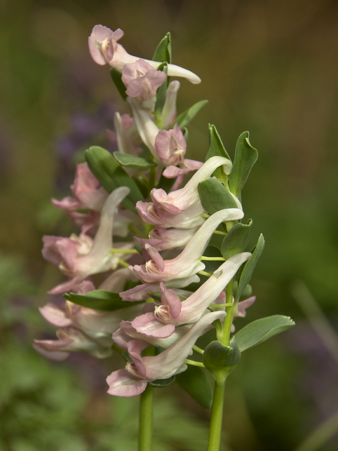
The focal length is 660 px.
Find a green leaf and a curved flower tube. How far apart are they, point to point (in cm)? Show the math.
Green leaf: pixel (99, 300), depth ≈ 11.9 cm
Curved flower tube: pixel (187, 306), depth ≈ 10.9 cm
Difference across the image ≈ 1.6 cm
Depth difference = 11.9 - 10.9 = 1.0 cm
Total distance = √(difference across the image² + depth difference²) = √(1.6² + 1.0²) = 1.9 cm
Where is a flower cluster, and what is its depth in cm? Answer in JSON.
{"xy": [158, 228], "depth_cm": 11.1}
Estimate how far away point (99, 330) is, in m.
0.124
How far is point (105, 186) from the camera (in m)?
0.126
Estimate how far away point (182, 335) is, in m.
0.114
